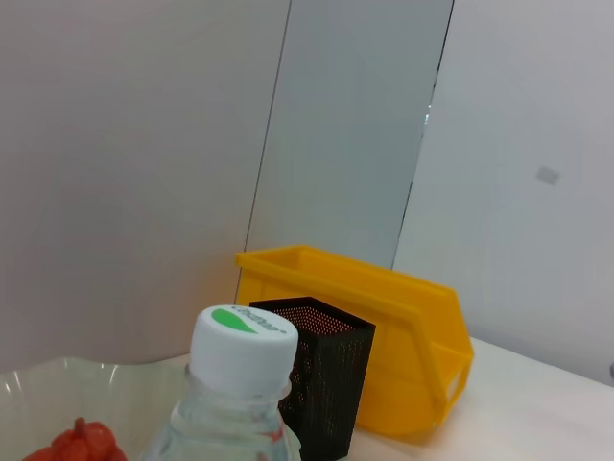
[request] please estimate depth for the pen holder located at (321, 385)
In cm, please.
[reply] 41.7
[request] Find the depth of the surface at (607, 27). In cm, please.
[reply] 84.1
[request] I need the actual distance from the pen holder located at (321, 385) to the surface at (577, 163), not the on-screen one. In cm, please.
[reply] 63.5
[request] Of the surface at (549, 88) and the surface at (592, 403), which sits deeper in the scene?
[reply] surface at (549, 88)
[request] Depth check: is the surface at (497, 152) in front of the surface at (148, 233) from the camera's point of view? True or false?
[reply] false
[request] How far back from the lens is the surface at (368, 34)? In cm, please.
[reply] 74.7
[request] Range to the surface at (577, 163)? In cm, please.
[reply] 87.0
